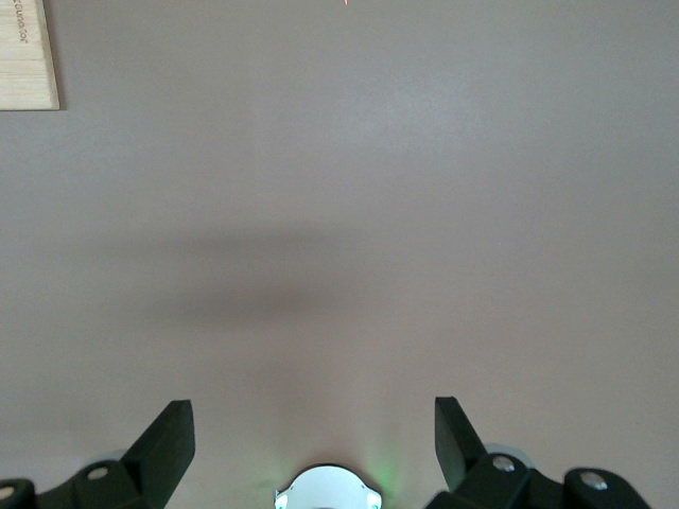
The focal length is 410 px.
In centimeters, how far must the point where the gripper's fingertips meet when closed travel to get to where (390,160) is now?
48.7

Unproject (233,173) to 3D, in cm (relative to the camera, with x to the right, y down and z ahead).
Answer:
(-16.1, -12.3, 60.8)

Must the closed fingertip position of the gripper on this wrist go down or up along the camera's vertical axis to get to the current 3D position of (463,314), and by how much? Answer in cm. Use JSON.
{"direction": "down", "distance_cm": 3.3}

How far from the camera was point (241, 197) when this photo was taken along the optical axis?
2.022 ft

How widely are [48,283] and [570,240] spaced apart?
822mm

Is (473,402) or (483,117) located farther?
(473,402)

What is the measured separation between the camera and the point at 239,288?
64.9 centimetres

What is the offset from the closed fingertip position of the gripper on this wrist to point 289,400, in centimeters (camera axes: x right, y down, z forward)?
(-7.9, 18.4, 53.0)

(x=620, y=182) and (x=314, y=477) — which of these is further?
(x=314, y=477)

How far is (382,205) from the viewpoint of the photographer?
615 millimetres

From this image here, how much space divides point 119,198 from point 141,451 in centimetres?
59.4

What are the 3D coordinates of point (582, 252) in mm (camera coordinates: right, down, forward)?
(370, -5, 626)

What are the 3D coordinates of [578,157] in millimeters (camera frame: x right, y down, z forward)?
(345, -144, 594)

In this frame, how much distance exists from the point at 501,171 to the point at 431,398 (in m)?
0.383

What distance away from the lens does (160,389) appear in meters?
0.693

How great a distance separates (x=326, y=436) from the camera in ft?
2.324

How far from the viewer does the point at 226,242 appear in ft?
2.074

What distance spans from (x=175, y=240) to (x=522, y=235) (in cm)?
53.2

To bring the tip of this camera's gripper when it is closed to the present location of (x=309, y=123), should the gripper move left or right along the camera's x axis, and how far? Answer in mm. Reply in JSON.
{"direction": "left", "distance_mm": 37}

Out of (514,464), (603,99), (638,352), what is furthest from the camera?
(638,352)

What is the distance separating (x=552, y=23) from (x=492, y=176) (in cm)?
21.5

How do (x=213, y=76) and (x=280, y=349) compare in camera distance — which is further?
(x=280, y=349)

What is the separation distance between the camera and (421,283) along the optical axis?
0.642 m

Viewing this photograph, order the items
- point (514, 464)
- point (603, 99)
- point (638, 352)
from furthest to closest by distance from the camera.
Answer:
point (638, 352) > point (603, 99) > point (514, 464)

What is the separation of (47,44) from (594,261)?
860mm

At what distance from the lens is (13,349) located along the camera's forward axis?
679 millimetres

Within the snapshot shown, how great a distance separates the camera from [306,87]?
0.579m
